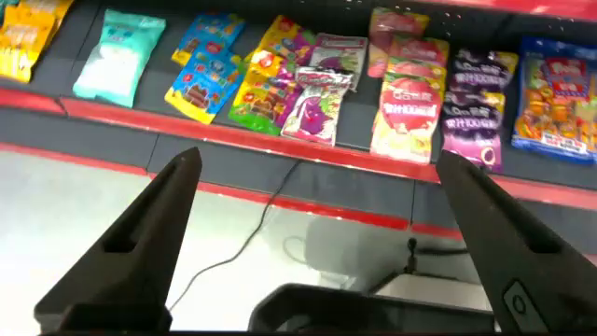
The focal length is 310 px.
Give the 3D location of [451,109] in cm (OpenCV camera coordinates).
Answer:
(29.6, -12.5, 58.6)

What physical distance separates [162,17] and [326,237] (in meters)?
0.760

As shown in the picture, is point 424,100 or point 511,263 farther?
point 424,100

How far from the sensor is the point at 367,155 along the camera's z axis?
58.3 centimetres

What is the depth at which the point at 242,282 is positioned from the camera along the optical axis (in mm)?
1004

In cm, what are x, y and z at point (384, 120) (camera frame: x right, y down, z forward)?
(16.5, -10.2, 57.9)

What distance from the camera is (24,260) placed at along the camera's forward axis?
1.082 metres

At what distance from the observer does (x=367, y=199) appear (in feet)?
3.085

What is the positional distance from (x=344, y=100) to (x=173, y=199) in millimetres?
552

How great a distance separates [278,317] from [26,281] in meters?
1.216

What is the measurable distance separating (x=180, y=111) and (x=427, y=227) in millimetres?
756

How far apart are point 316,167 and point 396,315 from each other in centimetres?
68.7

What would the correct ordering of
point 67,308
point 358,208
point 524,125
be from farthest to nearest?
point 358,208, point 524,125, point 67,308

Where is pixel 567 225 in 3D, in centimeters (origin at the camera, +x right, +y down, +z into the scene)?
(81.6, 15.1, 92.5)

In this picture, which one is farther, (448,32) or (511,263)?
(448,32)

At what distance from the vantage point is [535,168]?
56.0 cm

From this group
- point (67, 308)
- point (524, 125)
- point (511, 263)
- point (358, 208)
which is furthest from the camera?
point (358, 208)

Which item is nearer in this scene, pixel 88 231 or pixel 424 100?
pixel 424 100

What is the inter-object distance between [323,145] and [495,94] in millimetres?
343

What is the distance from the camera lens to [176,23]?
662 millimetres

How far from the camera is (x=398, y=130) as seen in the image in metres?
0.572

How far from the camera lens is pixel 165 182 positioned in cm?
10.1

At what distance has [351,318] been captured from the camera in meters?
0.294
